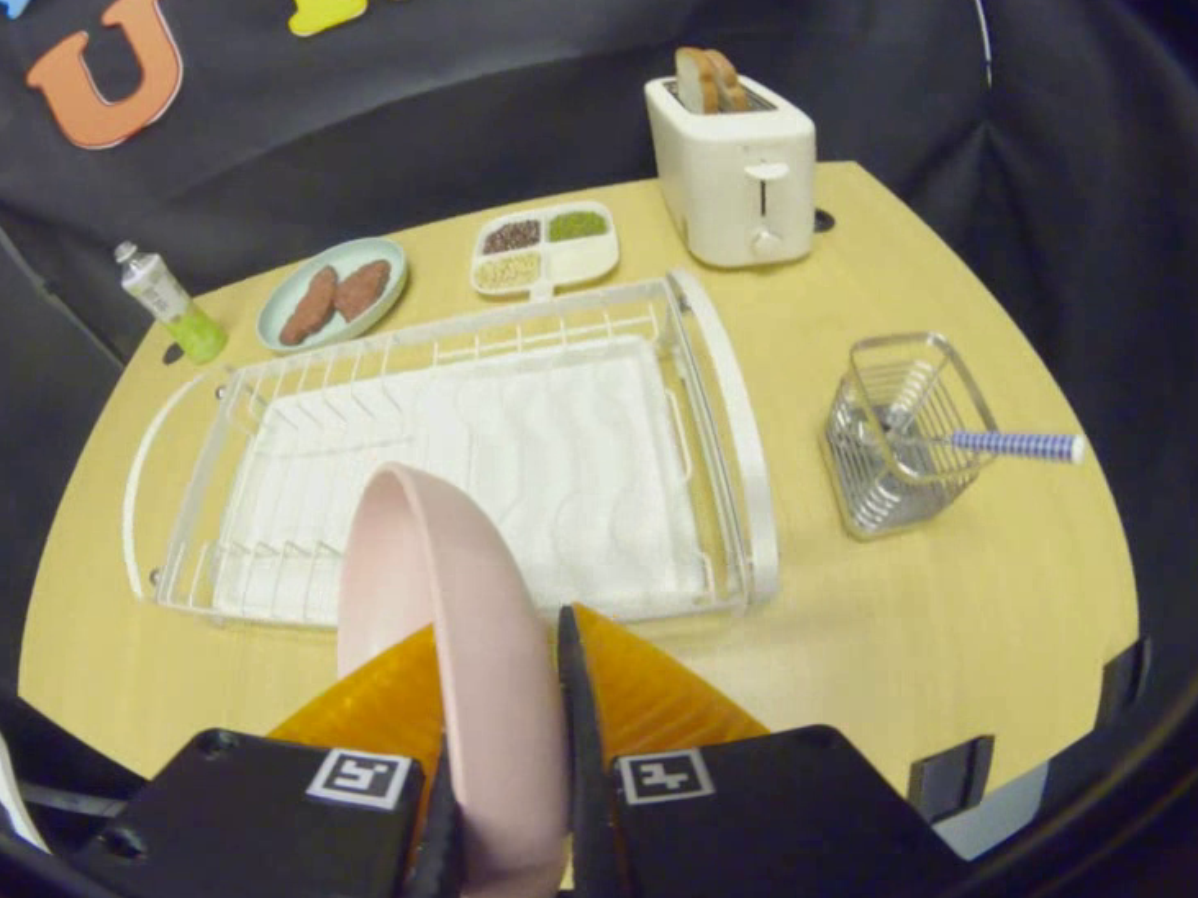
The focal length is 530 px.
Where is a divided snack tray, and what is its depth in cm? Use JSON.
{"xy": [543, 248], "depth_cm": 55.7}
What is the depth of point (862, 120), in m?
0.56
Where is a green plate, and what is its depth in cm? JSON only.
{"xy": [333, 292], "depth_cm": 61.6}
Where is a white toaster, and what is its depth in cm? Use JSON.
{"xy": [735, 174], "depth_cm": 37.3}
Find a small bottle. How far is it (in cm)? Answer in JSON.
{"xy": [169, 302], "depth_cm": 53.7}
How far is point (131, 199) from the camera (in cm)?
62.5
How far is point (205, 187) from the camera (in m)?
0.65
